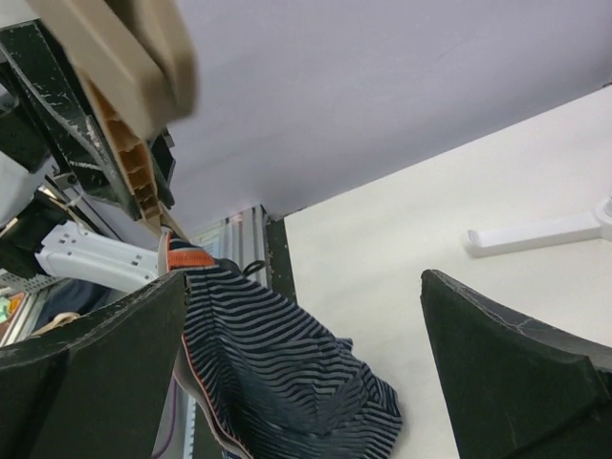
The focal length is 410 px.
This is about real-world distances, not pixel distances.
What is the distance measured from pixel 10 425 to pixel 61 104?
0.206 meters

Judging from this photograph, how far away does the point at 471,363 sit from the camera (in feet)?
0.338

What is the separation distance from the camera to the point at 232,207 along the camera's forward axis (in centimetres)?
83.8

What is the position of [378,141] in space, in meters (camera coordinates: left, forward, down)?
(-0.137, 0.786, -0.168)

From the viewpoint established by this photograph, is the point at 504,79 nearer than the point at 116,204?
No

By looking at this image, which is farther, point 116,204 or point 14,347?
point 116,204

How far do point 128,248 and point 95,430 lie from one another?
48.6 centimetres

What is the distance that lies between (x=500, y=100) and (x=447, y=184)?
8.90 inches

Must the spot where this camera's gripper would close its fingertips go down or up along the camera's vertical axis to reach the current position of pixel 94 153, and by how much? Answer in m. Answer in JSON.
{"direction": "up", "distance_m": 0.058}

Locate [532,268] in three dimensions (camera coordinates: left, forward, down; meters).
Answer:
(-0.282, 0.513, 0.048)

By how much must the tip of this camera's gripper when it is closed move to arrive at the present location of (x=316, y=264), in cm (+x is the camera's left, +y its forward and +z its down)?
(-1.9, 51.5, 3.9)

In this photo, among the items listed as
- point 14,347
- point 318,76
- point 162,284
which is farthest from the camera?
point 318,76

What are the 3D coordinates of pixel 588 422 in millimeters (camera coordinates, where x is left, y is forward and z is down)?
(-42, 61, 29)

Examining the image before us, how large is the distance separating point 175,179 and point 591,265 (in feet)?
2.204

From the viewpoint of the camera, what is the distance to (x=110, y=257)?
1.709 ft

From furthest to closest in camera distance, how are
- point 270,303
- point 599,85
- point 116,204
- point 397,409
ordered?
1. point 599,85
2. point 397,409
3. point 270,303
4. point 116,204

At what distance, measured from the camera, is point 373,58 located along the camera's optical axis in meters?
0.689

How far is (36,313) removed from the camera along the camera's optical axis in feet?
2.781

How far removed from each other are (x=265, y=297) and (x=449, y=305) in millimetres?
185

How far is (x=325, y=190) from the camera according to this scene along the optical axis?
84.2 cm

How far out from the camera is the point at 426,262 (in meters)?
0.582

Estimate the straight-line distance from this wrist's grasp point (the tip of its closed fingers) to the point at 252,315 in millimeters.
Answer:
145

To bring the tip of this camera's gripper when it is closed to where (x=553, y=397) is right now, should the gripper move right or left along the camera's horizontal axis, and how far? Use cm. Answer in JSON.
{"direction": "right", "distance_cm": 4.3}

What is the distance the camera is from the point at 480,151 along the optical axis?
0.706 metres

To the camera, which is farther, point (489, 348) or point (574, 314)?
point (574, 314)

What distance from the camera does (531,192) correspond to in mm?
599

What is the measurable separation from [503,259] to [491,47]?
391 millimetres
